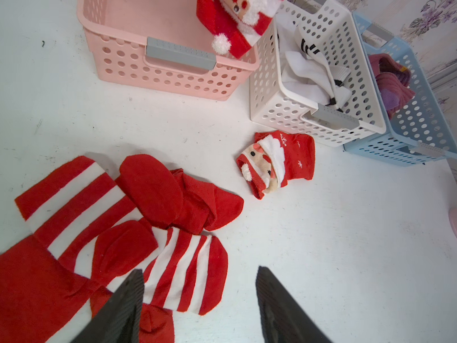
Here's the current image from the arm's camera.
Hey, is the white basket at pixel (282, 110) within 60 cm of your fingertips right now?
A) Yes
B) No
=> A
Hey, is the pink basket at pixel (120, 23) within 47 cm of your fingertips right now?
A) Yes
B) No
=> A
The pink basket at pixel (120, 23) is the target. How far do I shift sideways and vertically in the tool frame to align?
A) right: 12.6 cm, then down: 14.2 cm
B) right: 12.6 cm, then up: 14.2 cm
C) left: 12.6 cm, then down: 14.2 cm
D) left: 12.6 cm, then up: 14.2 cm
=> D
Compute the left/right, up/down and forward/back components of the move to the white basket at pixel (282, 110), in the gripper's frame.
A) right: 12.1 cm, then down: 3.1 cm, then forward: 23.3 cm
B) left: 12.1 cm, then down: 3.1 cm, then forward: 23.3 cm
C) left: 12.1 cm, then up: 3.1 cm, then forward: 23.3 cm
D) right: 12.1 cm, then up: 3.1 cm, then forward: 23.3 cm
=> D
